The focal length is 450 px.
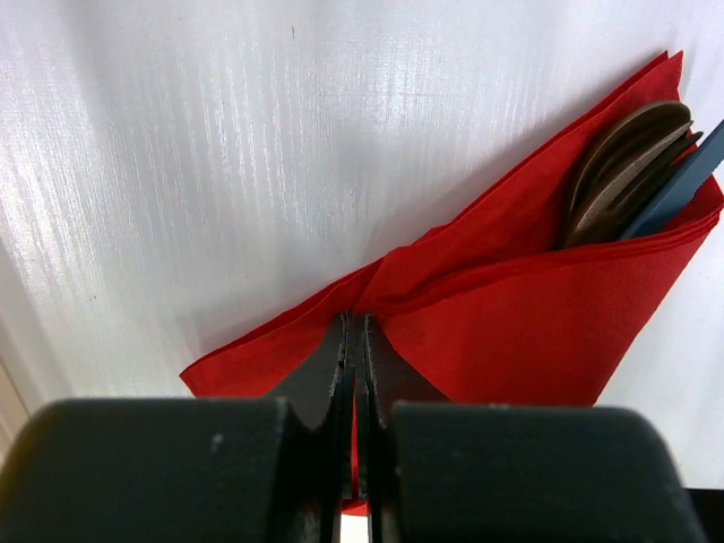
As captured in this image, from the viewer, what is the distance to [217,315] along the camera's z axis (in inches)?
5.46

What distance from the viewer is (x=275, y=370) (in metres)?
0.147

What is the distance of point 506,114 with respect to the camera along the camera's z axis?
5.45 inches

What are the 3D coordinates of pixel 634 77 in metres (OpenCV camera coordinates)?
(0.087, -0.063, 0.142)

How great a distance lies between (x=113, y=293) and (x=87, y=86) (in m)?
0.055

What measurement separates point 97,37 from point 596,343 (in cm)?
17.2

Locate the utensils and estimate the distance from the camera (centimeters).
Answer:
(622, 158), 13.9 centimeters

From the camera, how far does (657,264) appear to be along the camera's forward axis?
5.68 inches

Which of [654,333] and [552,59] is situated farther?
[654,333]

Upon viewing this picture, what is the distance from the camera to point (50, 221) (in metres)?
0.114

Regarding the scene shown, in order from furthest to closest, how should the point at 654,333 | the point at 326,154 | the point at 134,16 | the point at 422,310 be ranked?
1. the point at 654,333
2. the point at 422,310
3. the point at 326,154
4. the point at 134,16

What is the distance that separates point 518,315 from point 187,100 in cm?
12.1

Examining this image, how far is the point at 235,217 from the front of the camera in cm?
12.8

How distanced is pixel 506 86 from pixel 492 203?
35 millimetres

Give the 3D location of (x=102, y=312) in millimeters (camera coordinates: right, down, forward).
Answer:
(-76, 11, 128)

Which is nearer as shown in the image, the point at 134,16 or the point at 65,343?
the point at 134,16

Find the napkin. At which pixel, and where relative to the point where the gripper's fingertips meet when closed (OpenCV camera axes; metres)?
(509, 328), offset (0.054, 0.001, 0.005)

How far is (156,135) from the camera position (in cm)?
11.3

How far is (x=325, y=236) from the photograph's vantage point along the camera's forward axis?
0.454ft
